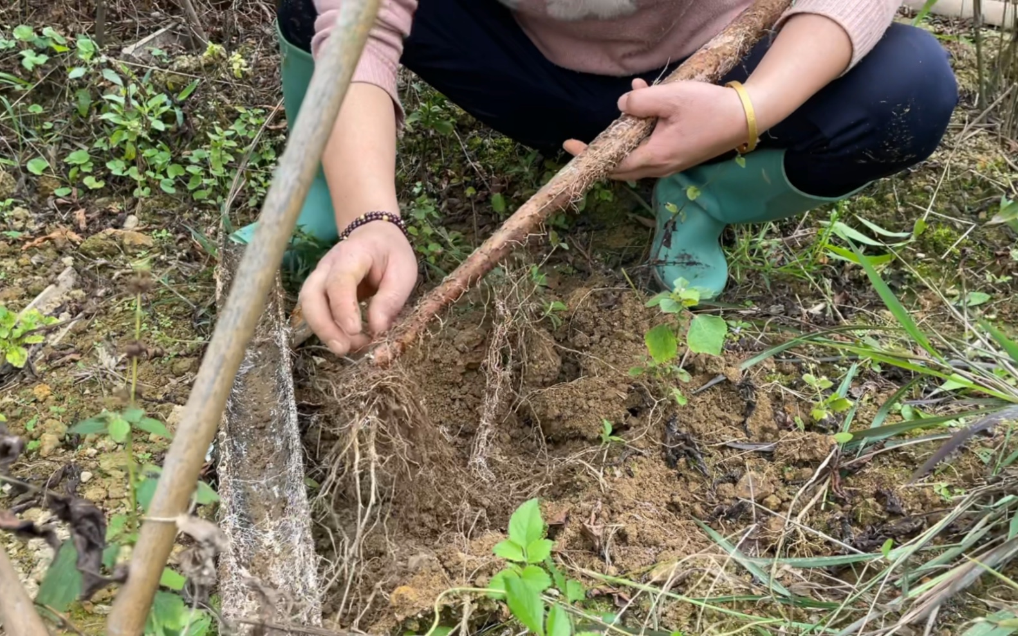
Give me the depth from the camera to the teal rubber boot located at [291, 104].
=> 45.2 in
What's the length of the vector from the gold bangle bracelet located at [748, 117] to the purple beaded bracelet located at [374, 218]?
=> 13.6 in
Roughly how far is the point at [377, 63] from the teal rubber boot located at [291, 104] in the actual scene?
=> 8.0 in
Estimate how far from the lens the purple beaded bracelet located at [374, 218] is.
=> 35.8 in
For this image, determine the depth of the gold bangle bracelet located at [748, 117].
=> 37.3 in
